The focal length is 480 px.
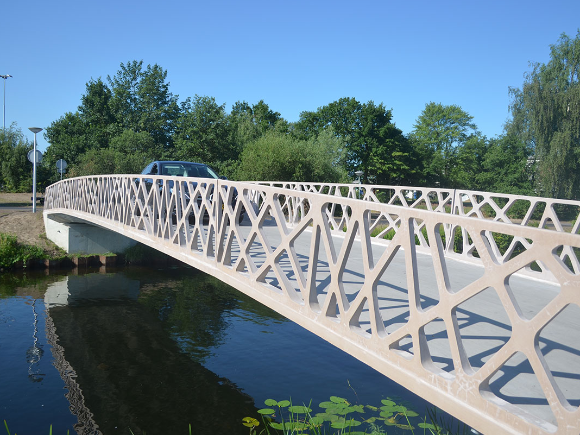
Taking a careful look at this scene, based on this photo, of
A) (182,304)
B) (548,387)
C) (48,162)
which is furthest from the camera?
(48,162)

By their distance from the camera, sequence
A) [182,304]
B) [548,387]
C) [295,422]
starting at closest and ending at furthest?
[548,387], [295,422], [182,304]

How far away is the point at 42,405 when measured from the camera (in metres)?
8.48

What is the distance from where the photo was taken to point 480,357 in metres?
4.41

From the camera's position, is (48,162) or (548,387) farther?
(48,162)

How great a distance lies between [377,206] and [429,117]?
6148cm

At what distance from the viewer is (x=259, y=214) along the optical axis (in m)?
6.09

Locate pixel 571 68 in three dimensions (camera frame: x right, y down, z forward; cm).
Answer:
(2181, -1155, 3736)

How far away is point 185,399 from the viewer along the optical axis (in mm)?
8825

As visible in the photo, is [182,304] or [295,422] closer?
[295,422]

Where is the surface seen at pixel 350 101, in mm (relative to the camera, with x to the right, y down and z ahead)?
(6266, -11984, 49755)

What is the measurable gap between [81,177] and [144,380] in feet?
33.0

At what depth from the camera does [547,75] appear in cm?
3757

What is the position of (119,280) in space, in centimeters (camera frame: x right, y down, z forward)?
(-668, 246, 1873)

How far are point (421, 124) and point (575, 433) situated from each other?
6246 cm

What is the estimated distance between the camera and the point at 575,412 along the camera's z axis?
277cm

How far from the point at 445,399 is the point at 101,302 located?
14196 millimetres

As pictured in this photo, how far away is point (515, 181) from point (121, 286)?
47.3 metres

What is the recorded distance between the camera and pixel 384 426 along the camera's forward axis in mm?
6884

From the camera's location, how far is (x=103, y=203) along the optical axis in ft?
48.0

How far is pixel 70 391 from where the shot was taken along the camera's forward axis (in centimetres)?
921

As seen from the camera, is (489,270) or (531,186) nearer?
(489,270)

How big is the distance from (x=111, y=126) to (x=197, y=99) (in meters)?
11.9
